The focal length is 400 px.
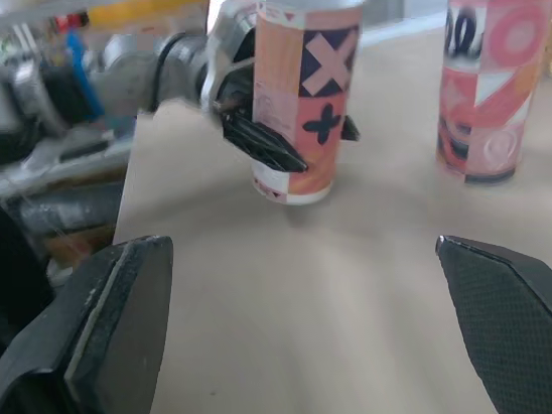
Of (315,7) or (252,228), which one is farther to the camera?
(252,228)

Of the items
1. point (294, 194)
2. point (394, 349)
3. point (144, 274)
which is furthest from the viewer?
point (294, 194)

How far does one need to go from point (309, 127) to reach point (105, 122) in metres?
0.198

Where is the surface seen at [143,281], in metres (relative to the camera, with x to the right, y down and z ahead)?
(-0.025, 0.014, 0.074)

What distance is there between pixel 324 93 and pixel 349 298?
0.420ft

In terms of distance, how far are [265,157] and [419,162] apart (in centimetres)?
15.7

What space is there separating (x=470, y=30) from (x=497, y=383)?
256 millimetres

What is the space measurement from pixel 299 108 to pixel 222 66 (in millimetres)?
83

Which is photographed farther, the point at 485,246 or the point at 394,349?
the point at 394,349

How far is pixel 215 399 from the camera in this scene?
0.202 meters

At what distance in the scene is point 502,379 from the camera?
75mm

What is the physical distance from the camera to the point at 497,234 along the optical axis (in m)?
0.266

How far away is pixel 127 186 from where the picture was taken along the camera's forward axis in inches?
16.53

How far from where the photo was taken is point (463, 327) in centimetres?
9.1

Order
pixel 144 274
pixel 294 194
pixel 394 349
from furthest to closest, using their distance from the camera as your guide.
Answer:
pixel 294 194 > pixel 394 349 > pixel 144 274

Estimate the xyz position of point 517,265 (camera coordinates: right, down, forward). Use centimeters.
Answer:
(4.5, 1.1, 7.4)

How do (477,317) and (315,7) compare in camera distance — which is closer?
(477,317)

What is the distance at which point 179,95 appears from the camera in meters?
0.354

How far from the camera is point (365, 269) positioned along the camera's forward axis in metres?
0.262

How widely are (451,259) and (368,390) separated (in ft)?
0.415

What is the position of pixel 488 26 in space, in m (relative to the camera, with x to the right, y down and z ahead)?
(0.137, -0.116, 0.256)

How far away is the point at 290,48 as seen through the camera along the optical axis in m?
0.230

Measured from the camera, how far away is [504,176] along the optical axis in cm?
31.1
